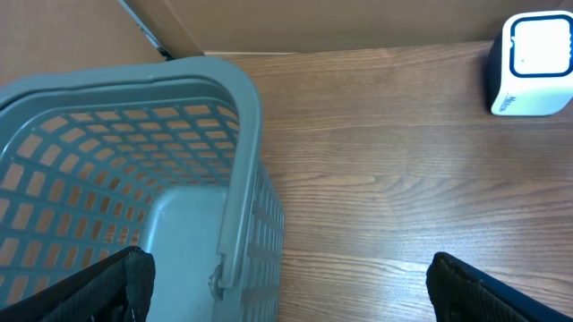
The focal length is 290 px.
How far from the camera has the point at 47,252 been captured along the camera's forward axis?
0.33 meters

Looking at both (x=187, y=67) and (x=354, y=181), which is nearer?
(x=187, y=67)

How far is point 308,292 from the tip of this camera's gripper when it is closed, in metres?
0.35

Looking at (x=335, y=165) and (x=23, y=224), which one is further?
(x=335, y=165)

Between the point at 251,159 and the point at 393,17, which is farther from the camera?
the point at 393,17

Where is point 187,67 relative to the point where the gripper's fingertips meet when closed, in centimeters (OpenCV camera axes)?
(-8.2, -11.2, 14.5)

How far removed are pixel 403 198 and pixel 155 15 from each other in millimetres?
624

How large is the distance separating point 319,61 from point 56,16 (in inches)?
18.02

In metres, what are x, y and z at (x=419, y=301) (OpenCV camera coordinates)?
(0.174, 0.184, 0.379)

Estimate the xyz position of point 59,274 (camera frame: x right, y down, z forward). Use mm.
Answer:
(-273, 135, 345)

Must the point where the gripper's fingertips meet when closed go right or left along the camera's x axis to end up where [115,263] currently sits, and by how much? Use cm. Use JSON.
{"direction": "left", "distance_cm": 4.6}

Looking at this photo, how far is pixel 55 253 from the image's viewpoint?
34.0 centimetres

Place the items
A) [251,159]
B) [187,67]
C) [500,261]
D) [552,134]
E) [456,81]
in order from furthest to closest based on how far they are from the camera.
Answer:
[456,81]
[552,134]
[500,261]
[187,67]
[251,159]

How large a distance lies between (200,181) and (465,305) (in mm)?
424

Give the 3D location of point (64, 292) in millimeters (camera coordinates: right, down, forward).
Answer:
(-49, 29, 63)

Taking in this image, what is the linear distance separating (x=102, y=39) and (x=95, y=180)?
1.117ft

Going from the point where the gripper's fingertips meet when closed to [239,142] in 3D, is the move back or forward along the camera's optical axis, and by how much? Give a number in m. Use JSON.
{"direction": "forward", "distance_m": 0.105}

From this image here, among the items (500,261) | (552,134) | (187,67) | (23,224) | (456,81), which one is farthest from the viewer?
(456,81)

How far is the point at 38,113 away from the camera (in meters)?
0.30

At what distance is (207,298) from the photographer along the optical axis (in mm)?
431

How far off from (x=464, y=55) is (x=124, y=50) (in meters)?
0.67

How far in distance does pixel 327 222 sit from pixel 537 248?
10.74 inches

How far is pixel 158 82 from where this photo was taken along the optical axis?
9.87 inches

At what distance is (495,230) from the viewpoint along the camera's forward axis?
39.0cm

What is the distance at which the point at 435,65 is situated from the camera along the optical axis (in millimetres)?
503

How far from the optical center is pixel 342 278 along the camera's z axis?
411 millimetres

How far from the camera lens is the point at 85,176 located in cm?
37.5
